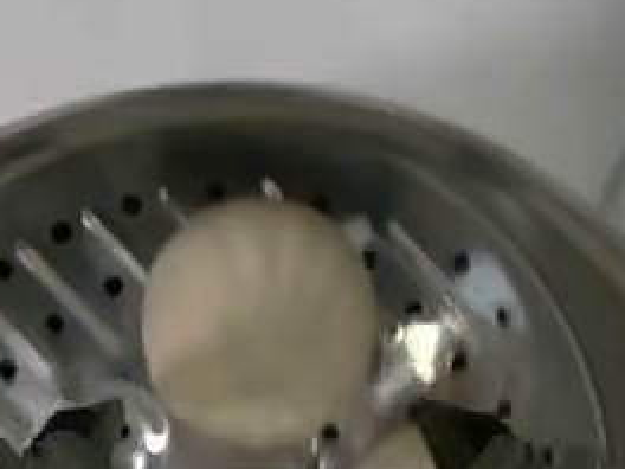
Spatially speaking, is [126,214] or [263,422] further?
[126,214]

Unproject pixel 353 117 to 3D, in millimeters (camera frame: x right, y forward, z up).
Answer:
(10, 193, 28)

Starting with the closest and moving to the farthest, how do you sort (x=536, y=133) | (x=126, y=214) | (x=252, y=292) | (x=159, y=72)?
(x=252, y=292) → (x=126, y=214) → (x=159, y=72) → (x=536, y=133)

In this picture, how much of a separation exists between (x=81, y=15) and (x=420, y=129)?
0.261 meters

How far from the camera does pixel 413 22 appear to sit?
16.90 inches

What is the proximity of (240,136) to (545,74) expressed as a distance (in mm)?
246

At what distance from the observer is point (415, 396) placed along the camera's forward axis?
276 mm

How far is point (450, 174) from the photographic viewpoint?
259 mm

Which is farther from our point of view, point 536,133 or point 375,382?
point 536,133

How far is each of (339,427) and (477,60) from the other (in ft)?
0.796

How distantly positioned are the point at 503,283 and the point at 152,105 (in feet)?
0.484

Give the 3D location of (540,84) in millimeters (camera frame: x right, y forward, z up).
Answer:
(124, 444, 82)

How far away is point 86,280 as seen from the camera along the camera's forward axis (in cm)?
25.2

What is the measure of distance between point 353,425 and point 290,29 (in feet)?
0.744

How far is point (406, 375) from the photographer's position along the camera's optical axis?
0.901 ft

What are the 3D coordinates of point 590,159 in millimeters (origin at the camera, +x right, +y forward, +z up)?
(152, 451, 41)

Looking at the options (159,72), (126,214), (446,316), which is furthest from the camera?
(159,72)

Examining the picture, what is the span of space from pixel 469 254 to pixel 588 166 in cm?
20.5

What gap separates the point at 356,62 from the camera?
425 millimetres

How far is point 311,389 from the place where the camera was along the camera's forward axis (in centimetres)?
23.3

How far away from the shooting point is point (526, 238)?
26.1cm

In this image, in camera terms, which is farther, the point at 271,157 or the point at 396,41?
the point at 396,41

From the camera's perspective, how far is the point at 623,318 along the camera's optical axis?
238mm
